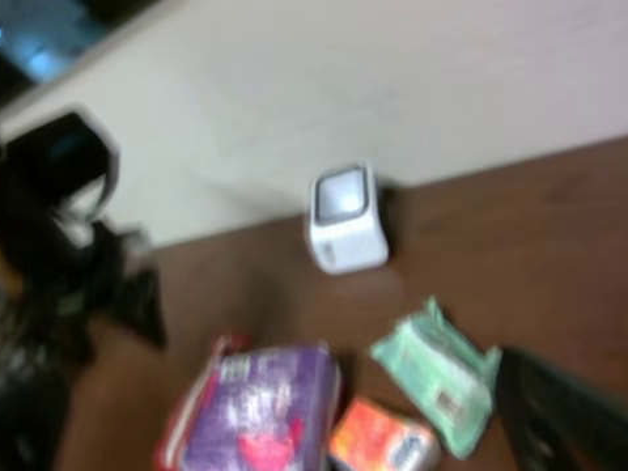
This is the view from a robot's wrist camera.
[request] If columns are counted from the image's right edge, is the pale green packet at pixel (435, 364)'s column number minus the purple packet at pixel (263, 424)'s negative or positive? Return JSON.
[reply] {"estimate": "negative"}
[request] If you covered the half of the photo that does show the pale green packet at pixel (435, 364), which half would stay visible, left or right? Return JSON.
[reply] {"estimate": "left"}
